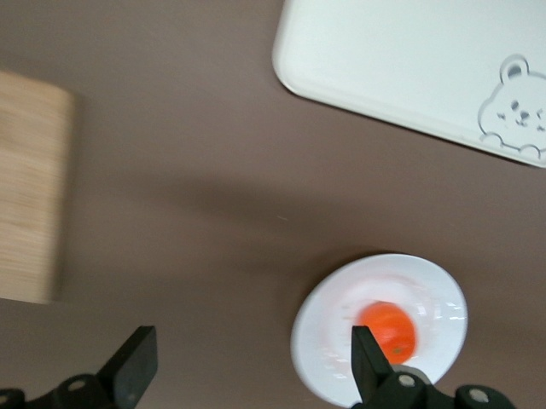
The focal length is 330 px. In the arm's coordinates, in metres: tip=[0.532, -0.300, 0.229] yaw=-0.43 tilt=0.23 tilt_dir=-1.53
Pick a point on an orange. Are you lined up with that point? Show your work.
Orange: at (391, 325)
Going straight down, the gripper lands at: (245, 205)
Error right in the picture ≈ 0.176 m
Error up in the picture ≈ -0.160 m
Picture right, in the arm's axes = (cos(yaw), sin(yaw)) = (cos(-0.43), sin(-0.43)) = (0.909, -0.417)
Picture up, in the arm's axes = (-sin(yaw), cos(yaw)) = (0.417, 0.909)
Move = error right × picture right + error up × picture up = 0.176 × (0.909, -0.417) + (-0.160) × (0.417, 0.909) = (0.093, -0.219) m
Target = tip + move = (0.532, -0.300) + (0.093, -0.219) = (0.625, -0.519) m
Length of the move = √(0.093² + (-0.219)²) = 0.238 m
Lined up (within 0.02 m)? 0.238 ≥ 0.02, so no
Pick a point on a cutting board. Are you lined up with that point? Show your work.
Cutting board: at (37, 110)
Going straight down, the gripper lands at: (245, 205)
Error right in the picture ≈ -0.203 m
Error up in the picture ≈ 0.112 m
Picture right, in the arm's axes = (cos(yaw), sin(yaw)) = (cos(-0.43), sin(-0.43)) = (0.909, -0.417)
Picture up, in the arm's axes = (-sin(yaw), cos(yaw)) = (0.417, 0.909)
Move = error right × picture right + error up × picture up = -0.203 × (0.909, -0.417) + 0.112 × (0.417, 0.909) = (-0.138, 0.186) m
Target = tip + move = (0.532, -0.300) + (-0.138, 0.186) = (0.394, -0.114) m
Length of the move = √((-0.138)² + 0.186²) = 0.232 m
Lined up (within 0.02 m)? 0.232 ≥ 0.02, so no
